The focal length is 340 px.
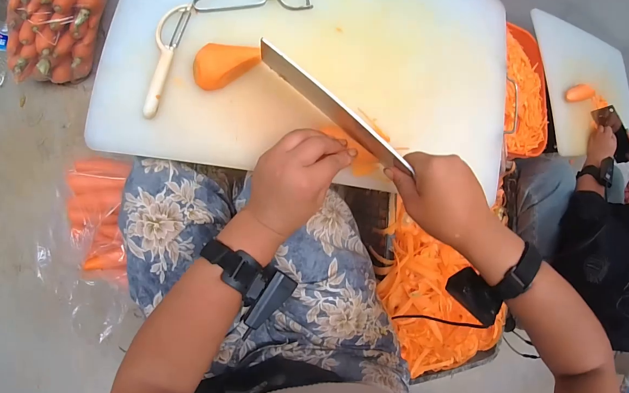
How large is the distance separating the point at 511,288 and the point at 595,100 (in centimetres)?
75.0

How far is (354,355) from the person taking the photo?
1.340 feet

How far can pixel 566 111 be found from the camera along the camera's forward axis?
59.3 cm

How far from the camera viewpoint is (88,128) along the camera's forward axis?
31.5 cm

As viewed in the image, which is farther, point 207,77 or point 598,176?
point 598,176

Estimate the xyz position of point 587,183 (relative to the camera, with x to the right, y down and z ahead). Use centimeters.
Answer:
(58.5, -3.4, 54.0)

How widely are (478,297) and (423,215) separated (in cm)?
10.3

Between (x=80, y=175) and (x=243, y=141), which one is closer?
(x=243, y=141)

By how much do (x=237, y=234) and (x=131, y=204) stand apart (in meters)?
0.14

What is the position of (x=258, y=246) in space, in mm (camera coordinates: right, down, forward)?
(-55, 48, 320)

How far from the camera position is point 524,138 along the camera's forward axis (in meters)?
0.59

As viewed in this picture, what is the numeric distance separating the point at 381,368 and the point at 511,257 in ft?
0.83

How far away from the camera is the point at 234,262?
0.31m

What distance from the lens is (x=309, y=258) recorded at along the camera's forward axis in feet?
1.28

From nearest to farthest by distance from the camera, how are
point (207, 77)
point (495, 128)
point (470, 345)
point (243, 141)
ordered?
point (207, 77)
point (243, 141)
point (495, 128)
point (470, 345)

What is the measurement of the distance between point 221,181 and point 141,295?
22.0 centimetres

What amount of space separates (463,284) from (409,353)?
38.3 centimetres

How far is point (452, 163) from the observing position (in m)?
0.29

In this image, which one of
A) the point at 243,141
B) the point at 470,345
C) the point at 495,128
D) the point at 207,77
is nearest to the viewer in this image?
the point at 207,77

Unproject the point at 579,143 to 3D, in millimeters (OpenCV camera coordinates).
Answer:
(623, -132, 600)

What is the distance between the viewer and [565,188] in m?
0.55

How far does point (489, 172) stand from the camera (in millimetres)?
436
